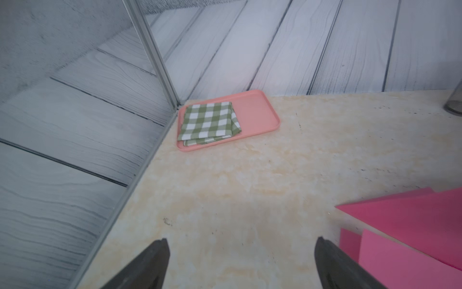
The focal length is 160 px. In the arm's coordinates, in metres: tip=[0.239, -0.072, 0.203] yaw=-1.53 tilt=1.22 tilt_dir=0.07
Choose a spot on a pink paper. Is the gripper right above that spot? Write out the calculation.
Pink paper: at (422, 220)
Where the gripper would land: (246, 282)
Error right in the picture ≈ 0.246 m
Error up in the picture ≈ 0.055 m
Picture right, in the arm's axes = (cos(yaw), sin(yaw)) = (cos(-1.53), sin(-1.53)) = (0.041, -0.999)
Picture up, in the arm's axes = (-sin(yaw), cos(yaw)) = (0.999, 0.041)
Move = error right · picture right + error up · picture up = 0.246 · (0.041, -0.999) + 0.055 · (0.999, 0.041) = (0.065, -0.243) m
Goal = tip + move = (0.239, -0.072) + (0.065, -0.243) = (0.304, -0.315) m
Distance to move = √(0.065² + (-0.243)²) = 0.252 m
Lined up (within 0.02 m)? 0.252 ≥ 0.02, so no
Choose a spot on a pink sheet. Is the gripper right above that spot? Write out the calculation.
Pink sheet: at (350, 239)
Where the gripper would land: (246, 282)
Error right in the picture ≈ 0.169 m
Error up in the picture ≈ 0.049 m
Picture right, in the arm's axes = (cos(yaw), sin(yaw)) = (cos(-1.53), sin(-1.53)) = (0.041, -0.999)
Picture up, in the arm's axes = (-sin(yaw), cos(yaw)) = (0.999, 0.041)
Move = error right · picture right + error up · picture up = 0.169 · (0.041, -0.999) + 0.049 · (0.999, 0.041) = (0.056, -0.167) m
Goal = tip + move = (0.239, -0.072) + (0.056, -0.167) = (0.295, -0.239) m
Distance to move = √(0.056² + (-0.167)²) = 0.176 m
Lined up (within 0.02 m)? 0.176 ≥ 0.02, so no
